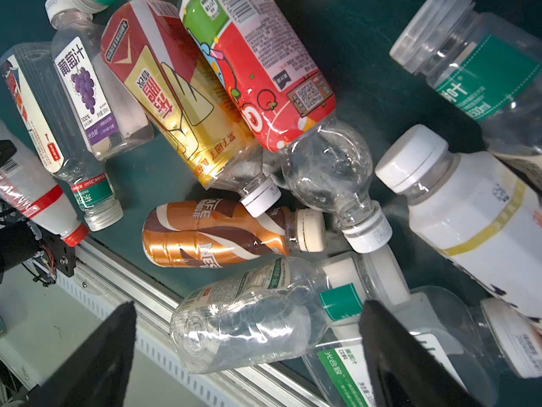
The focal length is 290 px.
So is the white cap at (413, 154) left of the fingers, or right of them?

right

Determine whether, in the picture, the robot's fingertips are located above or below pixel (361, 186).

below

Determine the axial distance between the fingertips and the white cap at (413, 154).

8.7 cm

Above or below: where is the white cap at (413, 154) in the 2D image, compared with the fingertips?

above

